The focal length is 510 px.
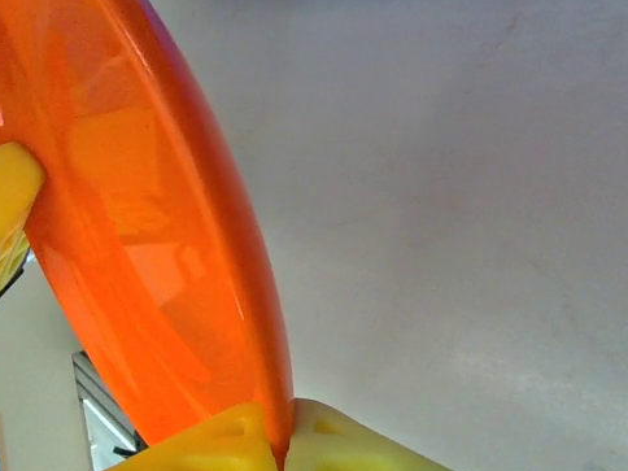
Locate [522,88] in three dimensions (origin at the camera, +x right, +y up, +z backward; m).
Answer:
(0.082, 0.058, -0.211)

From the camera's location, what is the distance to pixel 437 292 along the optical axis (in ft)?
0.84

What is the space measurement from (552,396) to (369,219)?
119 mm

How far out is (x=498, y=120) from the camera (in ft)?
0.72

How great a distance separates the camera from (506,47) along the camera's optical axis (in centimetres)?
21.2

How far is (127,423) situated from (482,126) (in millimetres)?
570

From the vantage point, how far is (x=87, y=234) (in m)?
0.16

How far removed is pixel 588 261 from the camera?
0.673 feet

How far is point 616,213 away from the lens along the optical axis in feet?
0.64

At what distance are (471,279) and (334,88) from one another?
123 mm

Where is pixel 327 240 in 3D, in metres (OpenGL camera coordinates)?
(0.008, -0.003, -0.304)

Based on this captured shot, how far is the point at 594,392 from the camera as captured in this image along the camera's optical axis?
21.2 cm

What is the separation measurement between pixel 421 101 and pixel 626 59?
8.2 cm

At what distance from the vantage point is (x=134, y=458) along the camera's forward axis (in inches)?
2.69

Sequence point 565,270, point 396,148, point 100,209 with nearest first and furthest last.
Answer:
point 100,209 → point 565,270 → point 396,148

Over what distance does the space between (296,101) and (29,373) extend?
0.61 m

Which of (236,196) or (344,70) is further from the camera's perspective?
(344,70)

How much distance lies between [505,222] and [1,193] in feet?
0.64

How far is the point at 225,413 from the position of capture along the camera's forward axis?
0.08m

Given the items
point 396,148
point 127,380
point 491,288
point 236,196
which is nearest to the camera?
point 236,196

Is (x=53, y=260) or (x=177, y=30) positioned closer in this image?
(x=53, y=260)

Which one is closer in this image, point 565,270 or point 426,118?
point 565,270

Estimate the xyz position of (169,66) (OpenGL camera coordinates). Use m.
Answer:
(-0.019, 0.022, -0.066)
